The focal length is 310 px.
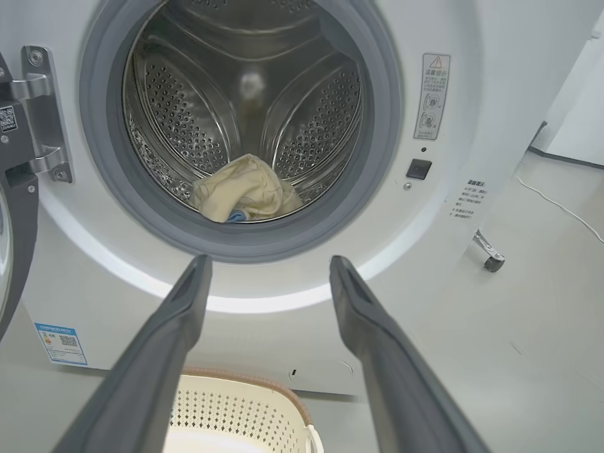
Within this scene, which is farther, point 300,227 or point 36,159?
point 300,227

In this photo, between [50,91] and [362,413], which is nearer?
[50,91]

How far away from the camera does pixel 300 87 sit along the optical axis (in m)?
0.63

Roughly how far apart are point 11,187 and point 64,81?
0.12 meters

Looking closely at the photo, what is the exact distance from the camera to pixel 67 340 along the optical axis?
0.46 metres

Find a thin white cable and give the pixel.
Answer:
[578,220]

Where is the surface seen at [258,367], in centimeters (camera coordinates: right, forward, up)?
(-7.7, 52.6, -25.2)

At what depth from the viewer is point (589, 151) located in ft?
11.18

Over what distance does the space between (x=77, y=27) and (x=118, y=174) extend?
14.6 centimetres

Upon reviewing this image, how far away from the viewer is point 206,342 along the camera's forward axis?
47.6cm

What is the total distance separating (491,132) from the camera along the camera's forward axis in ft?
1.08

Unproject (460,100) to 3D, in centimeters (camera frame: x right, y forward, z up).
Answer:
(15.8, 32.4, 12.6)

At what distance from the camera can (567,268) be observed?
1.34 metres

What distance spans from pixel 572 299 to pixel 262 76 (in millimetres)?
1295

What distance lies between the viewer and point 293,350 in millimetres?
505

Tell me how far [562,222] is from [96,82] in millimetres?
2282

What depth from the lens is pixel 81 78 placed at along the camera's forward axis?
0.28 metres

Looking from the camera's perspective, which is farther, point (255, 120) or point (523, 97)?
point (255, 120)
